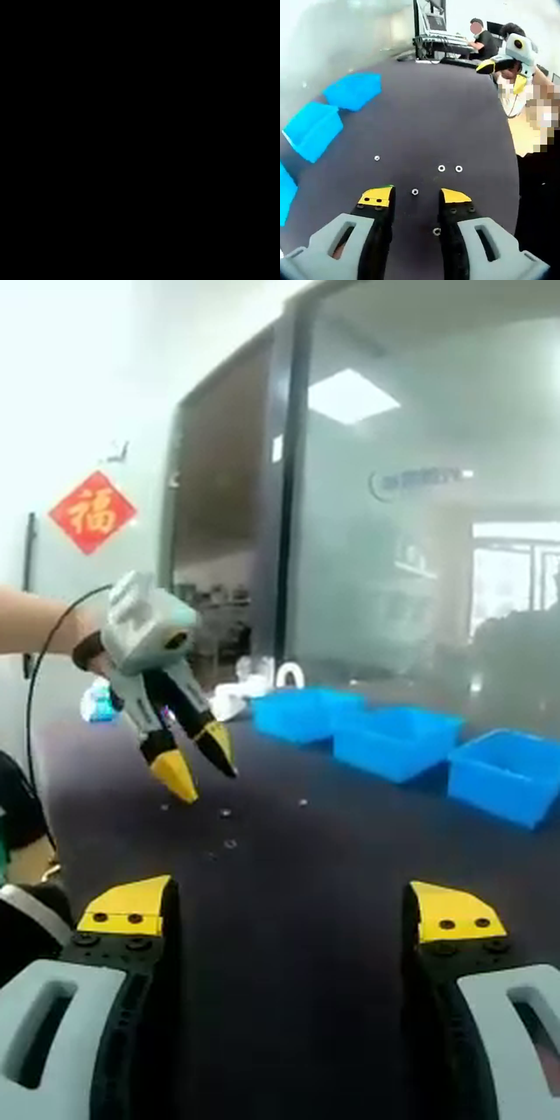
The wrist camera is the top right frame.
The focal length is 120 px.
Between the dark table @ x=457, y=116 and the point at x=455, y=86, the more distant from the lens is the point at x=455, y=86.
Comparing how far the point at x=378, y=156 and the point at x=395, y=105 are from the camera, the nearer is the point at x=378, y=156.
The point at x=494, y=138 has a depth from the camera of 21.1 cm.
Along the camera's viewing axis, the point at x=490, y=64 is 19.8 cm out.
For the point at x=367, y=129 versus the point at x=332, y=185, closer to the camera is the point at x=332, y=185.
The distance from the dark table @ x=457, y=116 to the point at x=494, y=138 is 8.9 cm.
